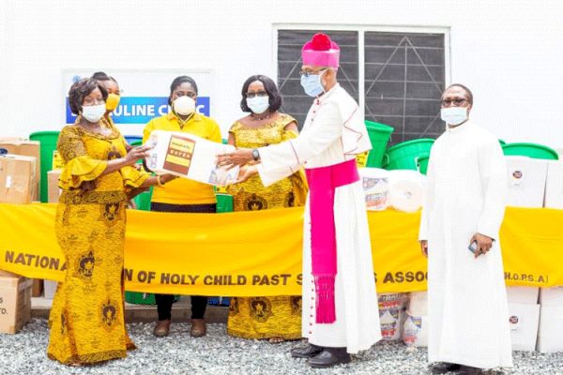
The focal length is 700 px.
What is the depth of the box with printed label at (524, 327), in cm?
453.9
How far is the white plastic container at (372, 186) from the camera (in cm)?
450.8
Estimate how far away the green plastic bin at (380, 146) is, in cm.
543.4
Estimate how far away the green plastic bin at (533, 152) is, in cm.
491.4
